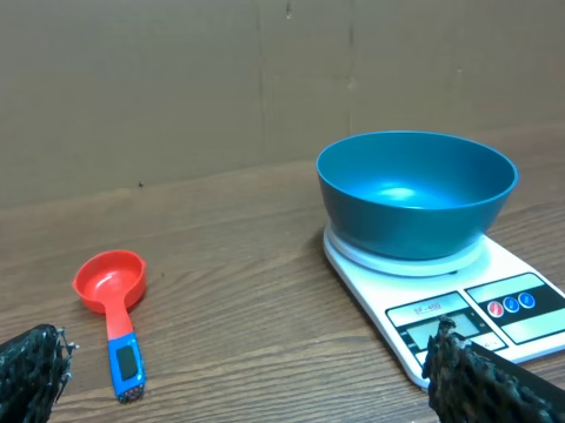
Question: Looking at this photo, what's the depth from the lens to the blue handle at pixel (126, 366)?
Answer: approximately 0.272 m

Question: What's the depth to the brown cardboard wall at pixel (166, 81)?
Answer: approximately 0.532 m

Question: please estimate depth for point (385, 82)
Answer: approximately 0.633 m

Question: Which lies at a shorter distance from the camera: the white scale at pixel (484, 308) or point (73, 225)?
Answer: the white scale at pixel (484, 308)

